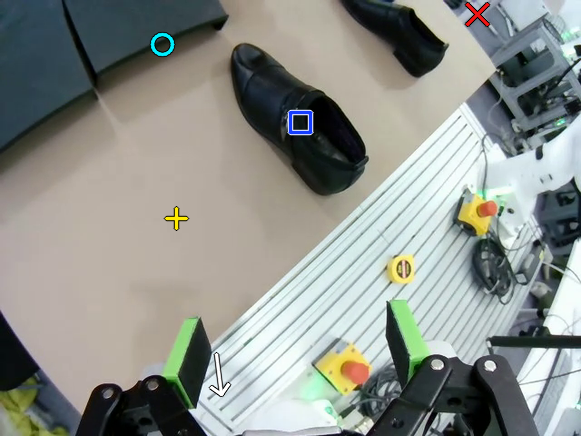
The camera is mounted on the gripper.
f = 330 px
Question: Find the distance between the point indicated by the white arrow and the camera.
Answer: about 523 mm

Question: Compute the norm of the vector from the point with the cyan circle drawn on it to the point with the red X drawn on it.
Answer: about 3313 mm

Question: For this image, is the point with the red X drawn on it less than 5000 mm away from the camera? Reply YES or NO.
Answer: YES

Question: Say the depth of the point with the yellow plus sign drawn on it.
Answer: about 415 mm

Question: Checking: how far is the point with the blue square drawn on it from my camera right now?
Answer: about 405 mm

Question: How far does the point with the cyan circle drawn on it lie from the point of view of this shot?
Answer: about 390 mm

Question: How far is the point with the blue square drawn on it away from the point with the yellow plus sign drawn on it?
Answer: about 202 mm

